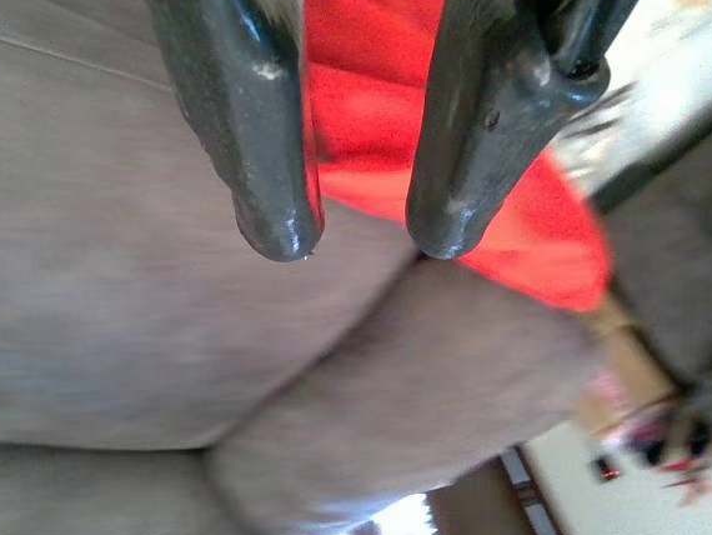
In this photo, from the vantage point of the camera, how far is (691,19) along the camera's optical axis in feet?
2.94

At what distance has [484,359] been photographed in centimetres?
52.5

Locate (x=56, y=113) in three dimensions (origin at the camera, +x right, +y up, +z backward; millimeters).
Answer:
(-210, 108, -339)

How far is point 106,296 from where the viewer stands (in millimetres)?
435

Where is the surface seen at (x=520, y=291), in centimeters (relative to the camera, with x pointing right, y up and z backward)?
(17.1, -2.6, -52.1)

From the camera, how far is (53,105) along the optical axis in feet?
1.10

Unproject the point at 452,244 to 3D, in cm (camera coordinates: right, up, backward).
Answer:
(1.8, 0.4, -9.5)

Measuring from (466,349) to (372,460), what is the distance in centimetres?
20.9

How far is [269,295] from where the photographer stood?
1.640 feet

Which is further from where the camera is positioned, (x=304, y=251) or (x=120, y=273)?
(x=120, y=273)

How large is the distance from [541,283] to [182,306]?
35.7cm

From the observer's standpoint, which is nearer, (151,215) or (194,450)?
(151,215)

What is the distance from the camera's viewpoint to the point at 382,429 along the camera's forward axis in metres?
0.59

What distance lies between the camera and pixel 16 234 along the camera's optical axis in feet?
1.22

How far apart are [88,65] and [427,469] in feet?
1.87

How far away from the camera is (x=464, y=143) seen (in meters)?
0.07

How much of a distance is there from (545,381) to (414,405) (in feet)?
0.48

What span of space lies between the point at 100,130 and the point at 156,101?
1.86 inches

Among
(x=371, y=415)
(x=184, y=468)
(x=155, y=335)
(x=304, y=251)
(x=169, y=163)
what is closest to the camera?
(x=304, y=251)

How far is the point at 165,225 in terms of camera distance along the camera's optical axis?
1.337ft

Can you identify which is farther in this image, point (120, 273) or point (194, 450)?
point (194, 450)

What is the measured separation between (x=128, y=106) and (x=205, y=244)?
0.419ft

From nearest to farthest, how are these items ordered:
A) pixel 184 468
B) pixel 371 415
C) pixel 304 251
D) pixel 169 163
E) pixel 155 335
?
pixel 304 251, pixel 169 163, pixel 155 335, pixel 371 415, pixel 184 468
